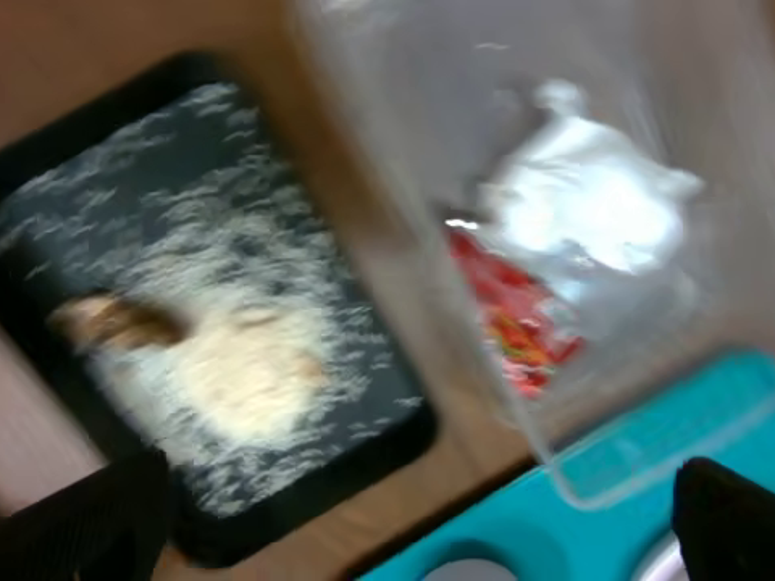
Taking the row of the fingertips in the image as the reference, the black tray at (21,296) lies above it.
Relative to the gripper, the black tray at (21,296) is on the left.
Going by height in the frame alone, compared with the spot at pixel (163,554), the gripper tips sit higher.
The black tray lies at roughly 12.2 in from the camera.
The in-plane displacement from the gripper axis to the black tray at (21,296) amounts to 9.5 in to the left and 2.6 in down.
